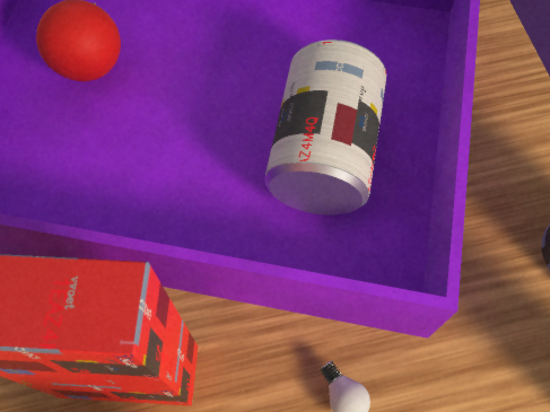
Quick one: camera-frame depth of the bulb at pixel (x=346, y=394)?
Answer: roughly 37.9cm
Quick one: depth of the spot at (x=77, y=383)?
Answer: roughly 32.4cm
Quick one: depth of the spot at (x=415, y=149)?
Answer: roughly 47.8cm
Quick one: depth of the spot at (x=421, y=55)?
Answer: roughly 51.6cm
